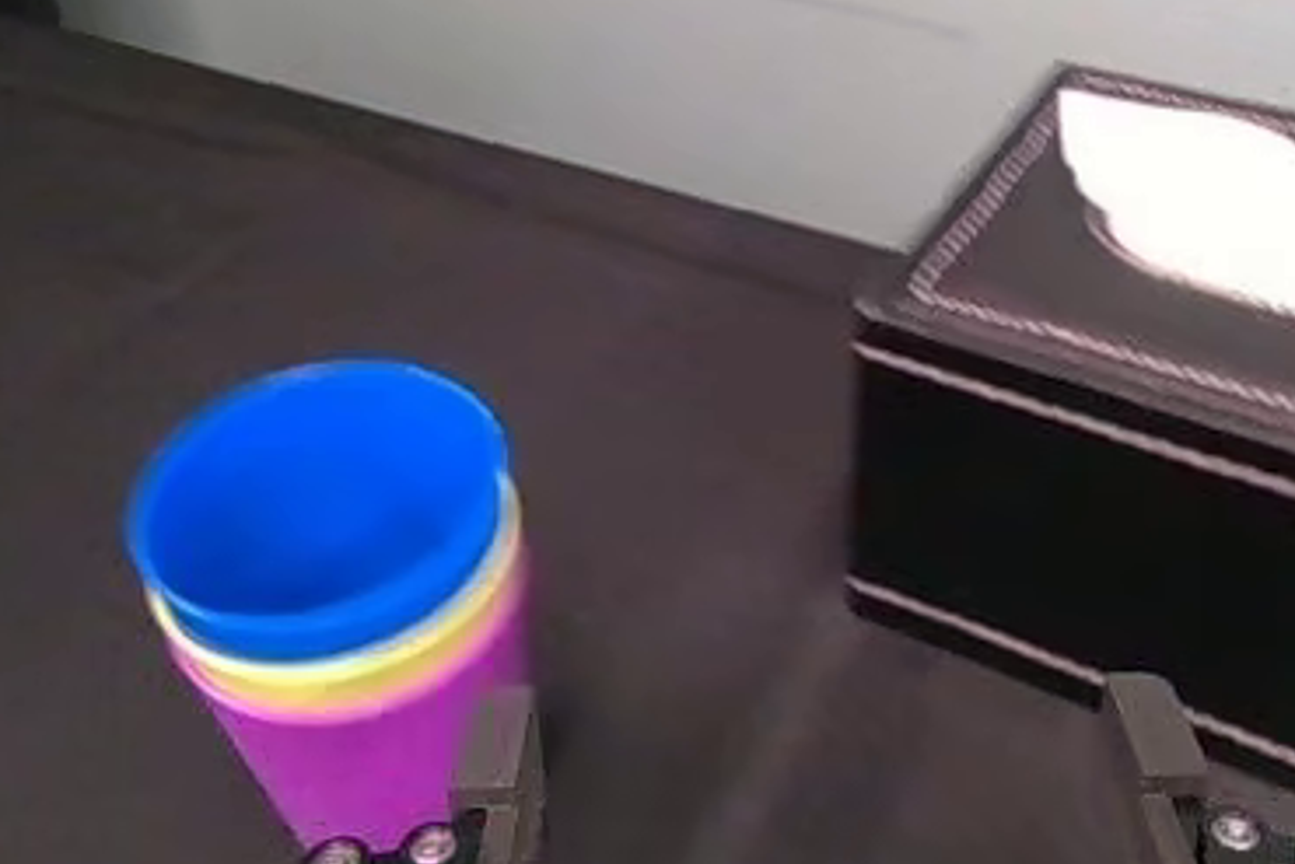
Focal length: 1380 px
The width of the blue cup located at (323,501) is 62 millimeters.
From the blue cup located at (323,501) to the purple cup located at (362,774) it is 54 millimeters.
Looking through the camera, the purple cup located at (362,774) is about 236 millimeters away.
